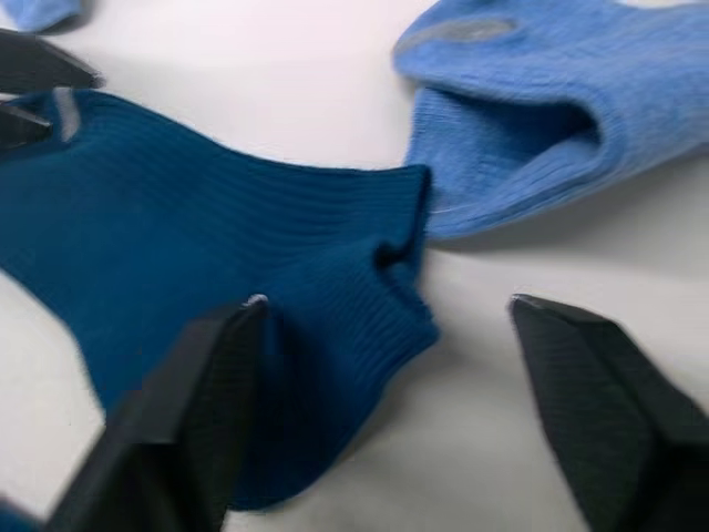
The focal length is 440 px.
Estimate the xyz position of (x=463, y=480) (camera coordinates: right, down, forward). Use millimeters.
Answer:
(22, 43, 86)

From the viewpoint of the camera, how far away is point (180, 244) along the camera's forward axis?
0.139 meters

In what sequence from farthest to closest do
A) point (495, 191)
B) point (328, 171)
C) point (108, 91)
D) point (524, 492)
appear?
point (108, 91) > point (328, 171) > point (495, 191) > point (524, 492)

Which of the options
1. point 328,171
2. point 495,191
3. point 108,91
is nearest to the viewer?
point 495,191

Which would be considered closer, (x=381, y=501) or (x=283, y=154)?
(x=381, y=501)

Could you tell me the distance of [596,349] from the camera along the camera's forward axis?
0.069 meters

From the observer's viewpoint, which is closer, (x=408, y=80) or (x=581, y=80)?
(x=581, y=80)

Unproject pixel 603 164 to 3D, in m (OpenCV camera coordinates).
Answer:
(0.049, -0.020, 0.084)

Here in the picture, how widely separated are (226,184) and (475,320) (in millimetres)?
94

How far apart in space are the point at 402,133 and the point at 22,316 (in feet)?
0.431

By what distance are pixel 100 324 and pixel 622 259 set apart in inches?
5.70

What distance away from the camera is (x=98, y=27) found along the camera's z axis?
0.745ft

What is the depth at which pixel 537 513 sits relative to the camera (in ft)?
0.261

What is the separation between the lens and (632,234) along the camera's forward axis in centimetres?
10.5

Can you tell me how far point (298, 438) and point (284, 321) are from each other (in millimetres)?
28

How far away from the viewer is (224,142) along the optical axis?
0.504 feet

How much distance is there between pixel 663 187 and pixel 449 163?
54mm

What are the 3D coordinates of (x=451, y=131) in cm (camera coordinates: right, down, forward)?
(2.8, -3.8, 12.3)

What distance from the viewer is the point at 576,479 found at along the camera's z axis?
0.076 metres

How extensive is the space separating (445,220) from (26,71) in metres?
0.198

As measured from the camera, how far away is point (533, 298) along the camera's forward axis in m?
0.098

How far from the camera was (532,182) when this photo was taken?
3.68 inches

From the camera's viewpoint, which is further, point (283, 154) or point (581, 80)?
point (283, 154)
